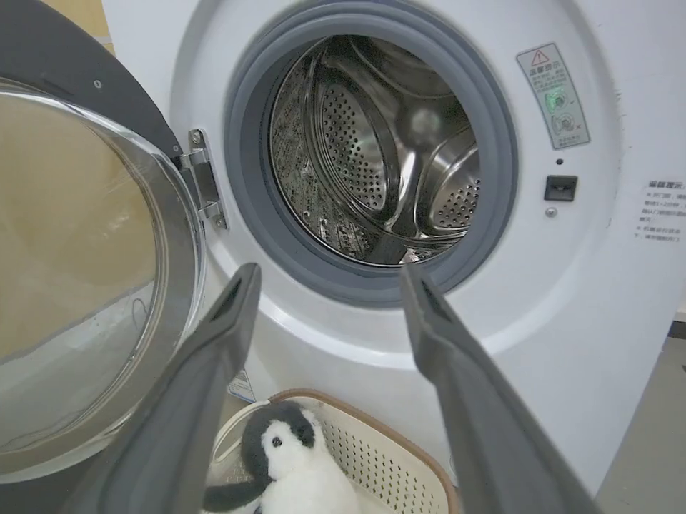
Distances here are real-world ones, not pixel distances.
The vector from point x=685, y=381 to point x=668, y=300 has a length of 0.59 m.
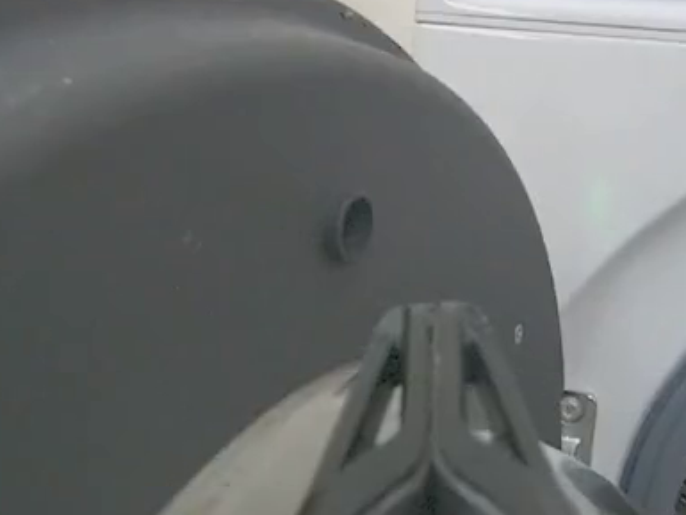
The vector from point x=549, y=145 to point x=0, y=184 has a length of 0.31 m.
